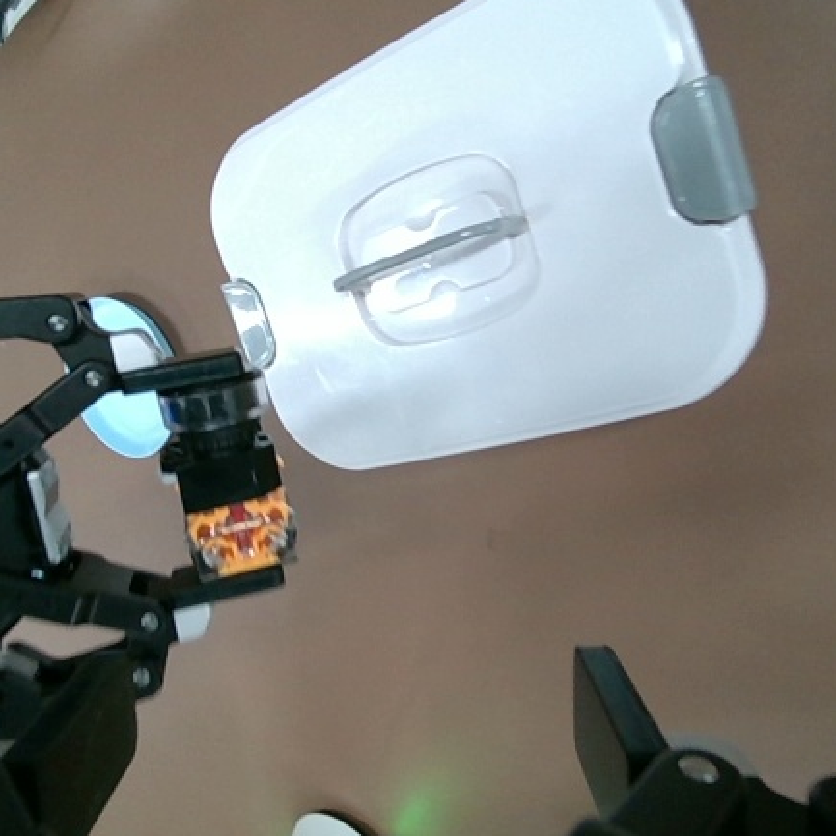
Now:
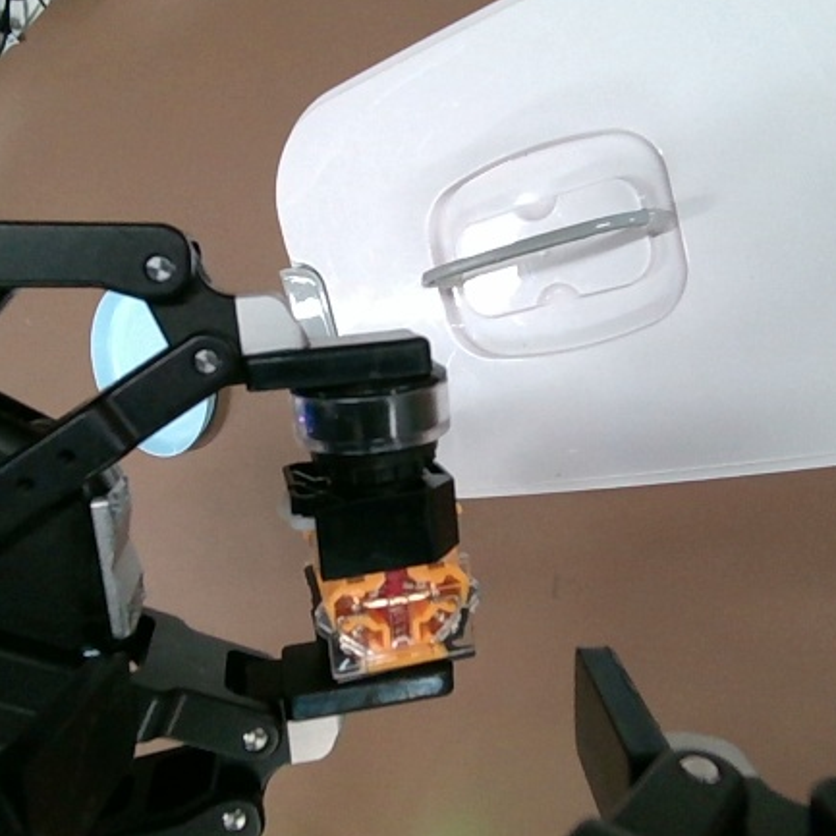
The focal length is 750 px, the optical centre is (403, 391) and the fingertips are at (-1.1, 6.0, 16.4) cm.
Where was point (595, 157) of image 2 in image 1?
[462, 176]
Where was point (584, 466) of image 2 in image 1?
[478, 428]
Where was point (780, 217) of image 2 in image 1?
[601, 217]
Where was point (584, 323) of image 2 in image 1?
[467, 311]
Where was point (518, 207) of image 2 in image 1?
[407, 220]
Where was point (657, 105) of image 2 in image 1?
[502, 133]
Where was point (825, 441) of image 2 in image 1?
[650, 391]
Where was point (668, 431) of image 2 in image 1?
[539, 394]
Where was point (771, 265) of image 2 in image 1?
[599, 256]
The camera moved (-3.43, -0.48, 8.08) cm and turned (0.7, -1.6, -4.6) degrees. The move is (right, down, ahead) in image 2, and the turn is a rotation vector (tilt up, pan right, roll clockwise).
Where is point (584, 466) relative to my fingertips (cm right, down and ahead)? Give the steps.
In image 1: (478, 428)
Lens distortion: small
With the camera's turn undone = (478, 428) rotated by (-0.7, 1.6, 4.6) degrees = (496, 444)
Parallax in x = 496 - 584 = -88 px
Pixels from centre = 496 - 403 = 93 px
Depth = (focal length * move right - pixels from centre * move ahead) / parallax = (750 * (-3.43) - 93 * 8.08) / (-88) = (-2572.5 - 751.44) / (-88) = -3323.94 / (-88) = 37.8 cm
Right of the camera = (x - centre x) * depth / focal length = (584 - 403) * 37.8 / 750 = 9.1 cm
Down from the camera = (y - centre y) * depth / focal length = (466 - 391) * 37.8 / 750 = 3.8 cm
From the fingertips = (right, down, depth) - fingertips = (9.1, 3.8, 37.8) - (-1.1, 6.0, 16.4) = (10.2, -2.2, 21.4) cm
Between the fingers? no
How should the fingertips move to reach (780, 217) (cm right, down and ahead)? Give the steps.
In image 1: (601, 217)
Lens distortion: small
With the camera's turn undone = (601, 217) rotated by (-0.7, 1.6, 4.6) degrees = (636, 243)
Parallax in x = 636 - 780 = -144 px
Pixels from centre = 636 - 403 = 233 px
Depth = (focal length * move right - pixels from centre * move ahead) / parallax = (750 * (-3.43) - 233 * 8.08) / (-144) = (-2572.5 - 1882.64) / (-144) = -4455.14 / (-144) = 30.9 cm
Right of the camera ~ 15.7 cm
Down from the camera ~ -7.2 cm
From the fingertips = (right, down, depth) - fingertips = (15.7, -7.2, 30.9) - (-1.1, 6.0, 16.4) = (16.8, -13.2, 14.5) cm
Between the fingers? no
